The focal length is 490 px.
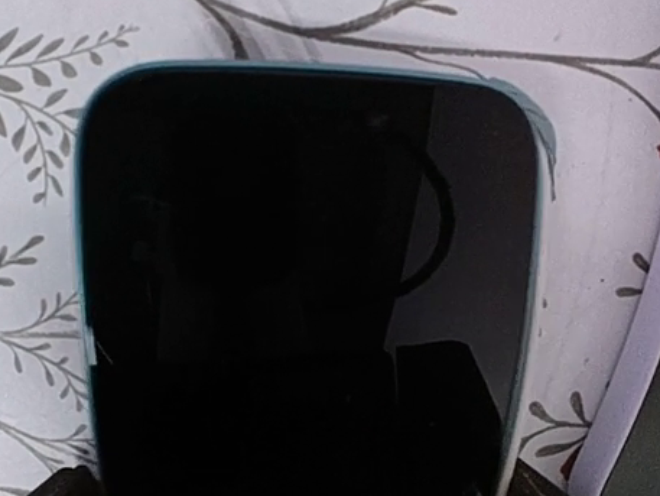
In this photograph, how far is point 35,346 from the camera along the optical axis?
0.285 ft

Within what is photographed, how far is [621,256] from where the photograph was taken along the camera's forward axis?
9.7 cm

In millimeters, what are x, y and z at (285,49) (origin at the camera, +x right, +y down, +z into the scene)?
(-8, -37, 87)

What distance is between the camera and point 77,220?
0.080m

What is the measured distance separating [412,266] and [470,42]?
46 millimetres

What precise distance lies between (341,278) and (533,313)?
0.041m

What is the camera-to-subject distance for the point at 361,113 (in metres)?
0.082

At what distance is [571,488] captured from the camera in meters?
0.097

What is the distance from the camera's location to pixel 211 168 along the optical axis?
81 millimetres

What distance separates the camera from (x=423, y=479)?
91 mm

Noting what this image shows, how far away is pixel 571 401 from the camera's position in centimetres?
9.9

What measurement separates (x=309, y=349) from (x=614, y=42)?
0.095 metres

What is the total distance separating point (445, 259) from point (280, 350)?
3.3 centimetres

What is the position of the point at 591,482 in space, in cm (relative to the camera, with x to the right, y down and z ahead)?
(6.0, 5.2, 9.2)

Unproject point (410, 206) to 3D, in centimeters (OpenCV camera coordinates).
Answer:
(1.4, -0.7, 8.5)

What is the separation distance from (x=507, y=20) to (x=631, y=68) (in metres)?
0.034

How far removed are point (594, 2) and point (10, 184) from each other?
0.436 ft

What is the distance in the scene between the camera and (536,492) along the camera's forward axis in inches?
3.05
